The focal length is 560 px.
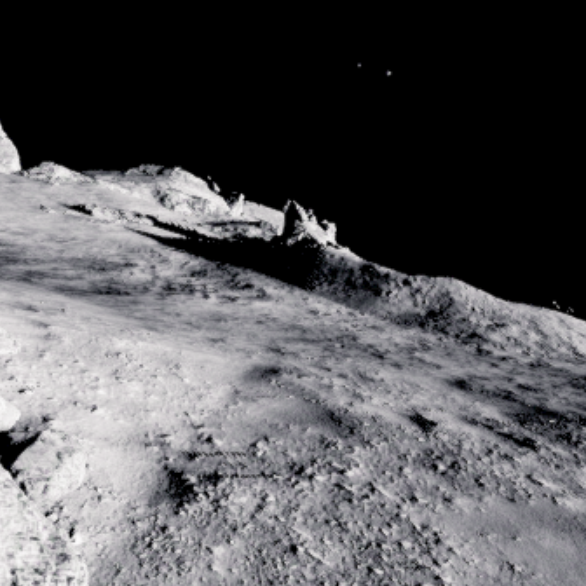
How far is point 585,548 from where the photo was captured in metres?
3.74

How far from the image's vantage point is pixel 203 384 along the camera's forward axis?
572cm

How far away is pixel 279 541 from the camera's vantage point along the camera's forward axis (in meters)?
3.15

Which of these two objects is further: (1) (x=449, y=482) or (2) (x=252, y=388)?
(2) (x=252, y=388)

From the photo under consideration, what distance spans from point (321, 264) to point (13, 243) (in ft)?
53.7

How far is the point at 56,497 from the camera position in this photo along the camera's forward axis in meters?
2.69

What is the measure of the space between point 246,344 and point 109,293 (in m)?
7.68

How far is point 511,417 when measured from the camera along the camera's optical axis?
7.59 meters

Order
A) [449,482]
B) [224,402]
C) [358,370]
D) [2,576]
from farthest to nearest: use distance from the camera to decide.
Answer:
[358,370]
[224,402]
[449,482]
[2,576]

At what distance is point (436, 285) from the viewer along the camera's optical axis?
100 feet

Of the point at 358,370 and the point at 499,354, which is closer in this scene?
the point at 358,370

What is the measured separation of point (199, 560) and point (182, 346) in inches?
174

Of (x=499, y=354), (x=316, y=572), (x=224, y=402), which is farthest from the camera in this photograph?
(x=499, y=354)

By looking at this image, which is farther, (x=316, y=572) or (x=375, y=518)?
(x=375, y=518)

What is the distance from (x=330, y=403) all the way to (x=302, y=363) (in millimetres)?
2304

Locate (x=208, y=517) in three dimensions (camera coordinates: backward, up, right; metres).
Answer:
(-3.27, -1.33, -0.51)

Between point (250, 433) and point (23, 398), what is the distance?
1864 mm

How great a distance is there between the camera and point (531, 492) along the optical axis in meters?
4.51

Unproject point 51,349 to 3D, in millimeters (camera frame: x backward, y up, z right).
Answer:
(-4953, -535, -2244)

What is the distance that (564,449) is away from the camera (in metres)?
6.38

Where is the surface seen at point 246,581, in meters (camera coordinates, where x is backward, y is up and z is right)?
(-2.73, -1.42, -0.24)

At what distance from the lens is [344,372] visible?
827 cm

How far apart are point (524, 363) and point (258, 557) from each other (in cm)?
1479
